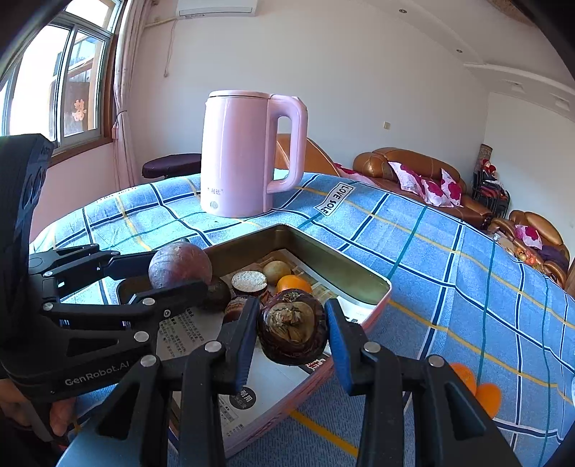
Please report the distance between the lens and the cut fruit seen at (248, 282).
around 19.1 cm
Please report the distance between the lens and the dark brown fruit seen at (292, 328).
around 9.9 cm
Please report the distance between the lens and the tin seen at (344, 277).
around 22.5 cm
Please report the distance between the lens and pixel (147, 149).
around 171.8 cm
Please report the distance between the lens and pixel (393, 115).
around 216.1 cm
